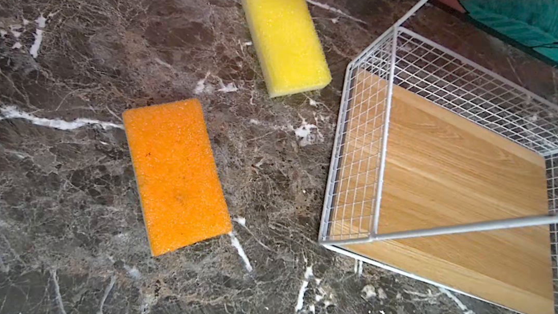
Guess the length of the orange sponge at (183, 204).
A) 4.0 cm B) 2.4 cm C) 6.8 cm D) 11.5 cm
D)
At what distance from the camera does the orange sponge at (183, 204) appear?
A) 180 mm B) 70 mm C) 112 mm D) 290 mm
D)
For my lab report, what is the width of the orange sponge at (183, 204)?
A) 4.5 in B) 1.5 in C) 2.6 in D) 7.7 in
C)
